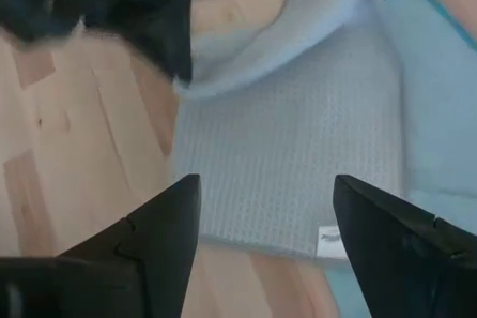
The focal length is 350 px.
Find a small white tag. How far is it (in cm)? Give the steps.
Pixel: (329, 246)
Opposite edges: (332, 226), (332, 258)
Apparent size = 258 − 226 = 32 px
Physical size ≈ 2.7 cm
Depth = focal length × physical size / apparent size = 350 × 2.7 / 32 = 29.5 cm
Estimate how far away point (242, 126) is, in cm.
34.2
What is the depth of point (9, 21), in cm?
16.3
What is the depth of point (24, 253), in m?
0.356
